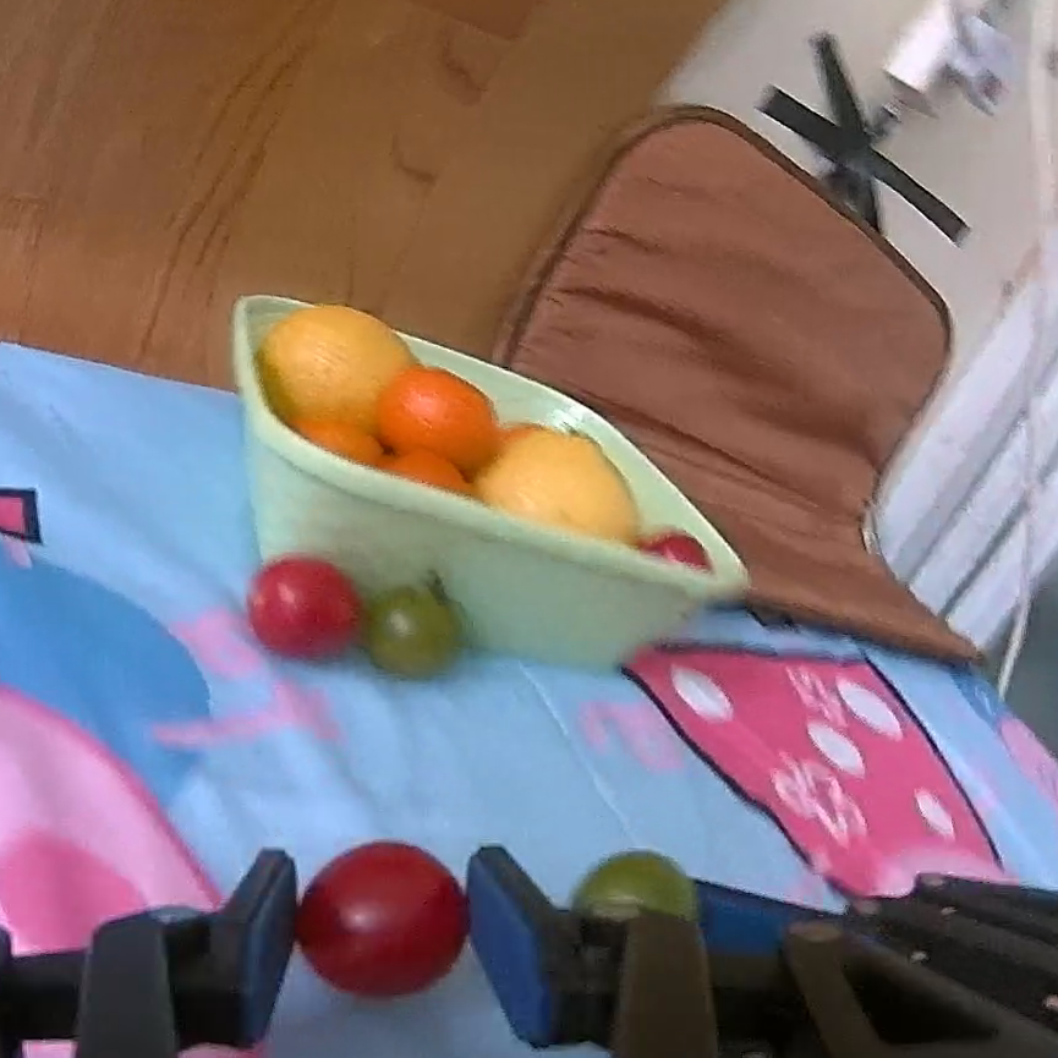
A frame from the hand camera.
**If a torch held at the camera lights two identical objects, which ends up lit more strongly, the green tomato located at (410, 632) or the red tomato located at (383, 920)?**
the red tomato

**To move the brown cushion located at (763, 346) away from the middle of the image, do I slide it right or left?**
right

